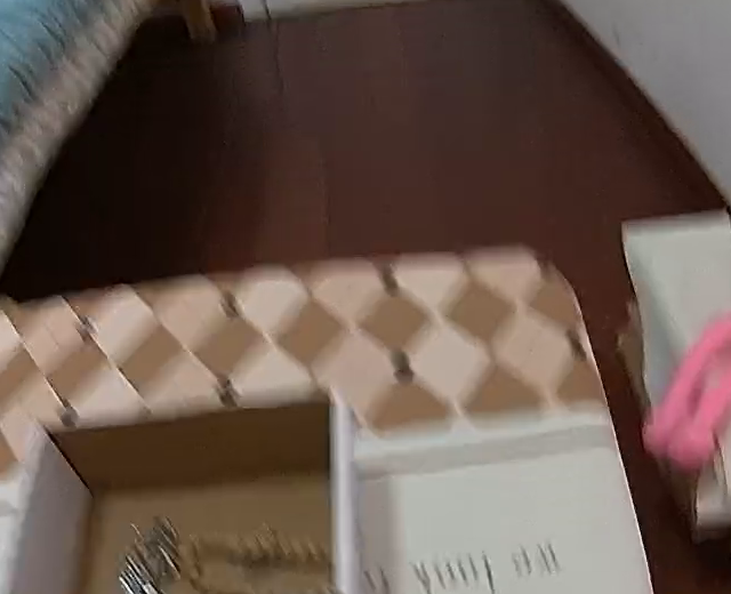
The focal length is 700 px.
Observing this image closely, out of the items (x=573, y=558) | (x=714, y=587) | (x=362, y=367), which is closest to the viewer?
(x=573, y=558)

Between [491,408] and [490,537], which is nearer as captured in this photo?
[490,537]

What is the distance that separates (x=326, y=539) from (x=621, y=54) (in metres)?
1.561

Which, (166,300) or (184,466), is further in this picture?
(166,300)

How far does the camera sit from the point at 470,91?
170.5 centimetres

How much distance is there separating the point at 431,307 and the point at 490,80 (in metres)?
1.385

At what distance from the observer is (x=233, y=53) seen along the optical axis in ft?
6.719

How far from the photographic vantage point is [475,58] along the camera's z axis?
6.043 ft

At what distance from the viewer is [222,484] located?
1.358 ft

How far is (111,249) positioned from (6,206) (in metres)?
0.626

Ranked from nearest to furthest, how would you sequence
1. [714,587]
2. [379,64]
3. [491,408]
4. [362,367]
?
[491,408]
[362,367]
[714,587]
[379,64]

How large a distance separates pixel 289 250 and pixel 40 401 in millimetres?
847

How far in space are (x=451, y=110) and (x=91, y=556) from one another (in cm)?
144.5

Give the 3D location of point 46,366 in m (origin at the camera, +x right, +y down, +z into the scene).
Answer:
(-0.249, 0.048, 0.510)

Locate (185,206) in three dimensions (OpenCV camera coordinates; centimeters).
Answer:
(-37.6, -19.9, 145.4)

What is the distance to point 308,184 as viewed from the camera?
4.795 ft

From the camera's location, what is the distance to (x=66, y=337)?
0.531 meters

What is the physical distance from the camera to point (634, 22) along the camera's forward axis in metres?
1.465

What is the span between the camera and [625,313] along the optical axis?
1120mm

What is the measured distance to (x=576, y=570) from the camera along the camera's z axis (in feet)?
1.157

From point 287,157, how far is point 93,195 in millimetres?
457

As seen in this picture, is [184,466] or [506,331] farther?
[506,331]

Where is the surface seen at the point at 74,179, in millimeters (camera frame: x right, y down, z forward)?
(-698, -304, 1603)
